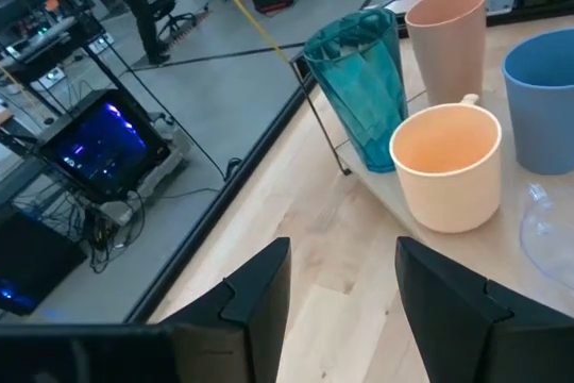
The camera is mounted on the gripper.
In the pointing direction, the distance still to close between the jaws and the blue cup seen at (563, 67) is 21.7 centimeters.
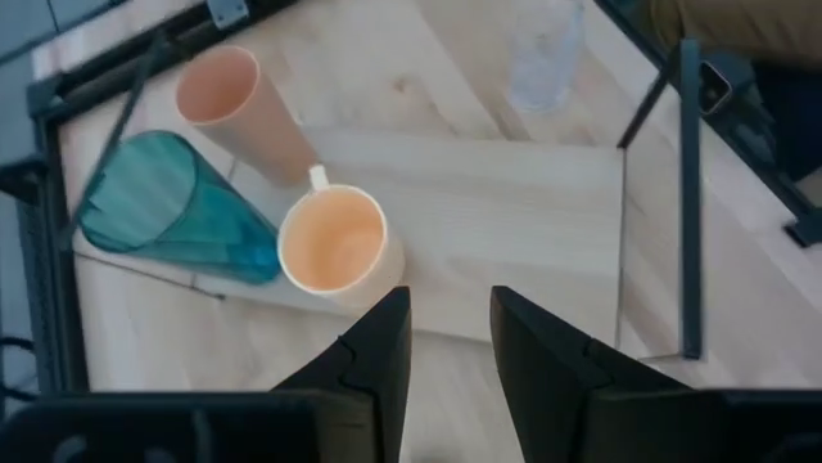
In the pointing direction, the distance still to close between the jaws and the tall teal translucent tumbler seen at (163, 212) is 19.0 centimeters.
